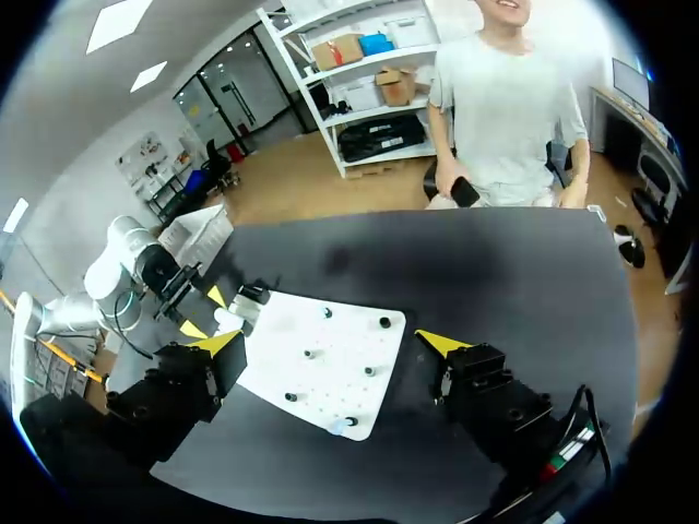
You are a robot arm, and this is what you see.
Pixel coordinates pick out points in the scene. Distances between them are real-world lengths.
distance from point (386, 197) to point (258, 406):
1.64 meters
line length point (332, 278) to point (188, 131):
4.93 meters
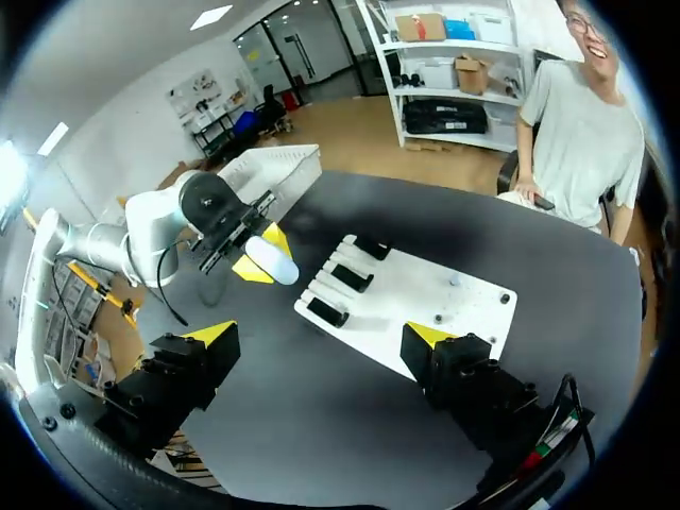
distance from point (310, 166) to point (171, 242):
0.36 meters
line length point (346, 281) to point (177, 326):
0.39 meters
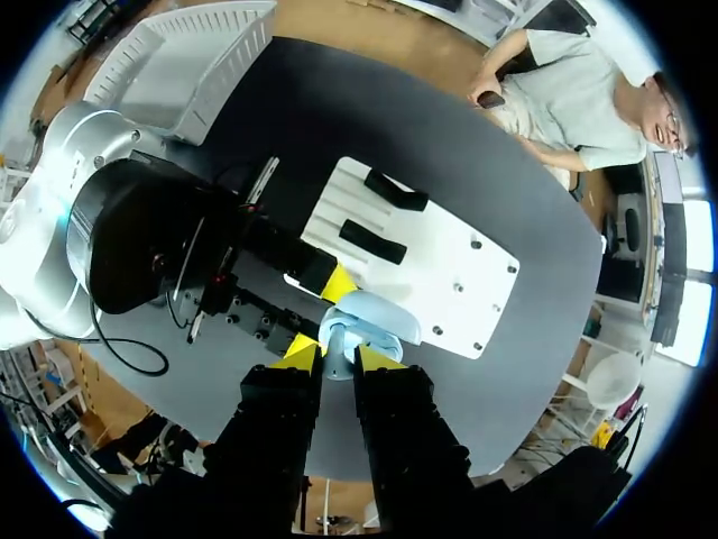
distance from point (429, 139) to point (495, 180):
0.12 meters
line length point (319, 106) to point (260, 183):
0.20 meters
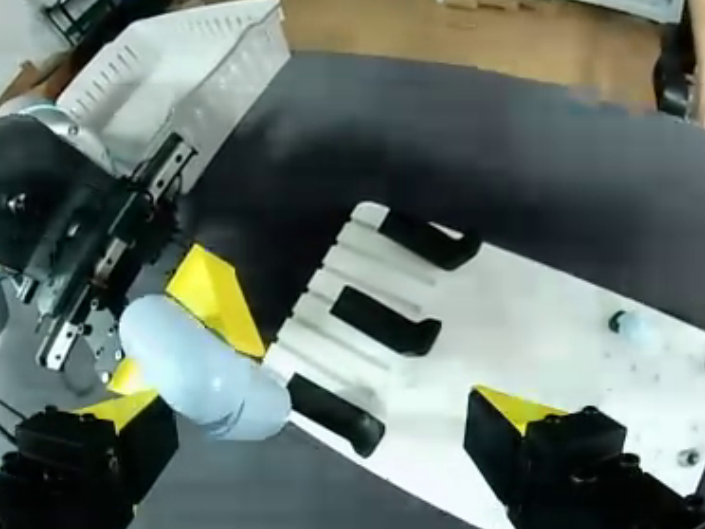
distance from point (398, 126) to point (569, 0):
1.89 meters
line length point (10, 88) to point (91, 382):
3.25 meters
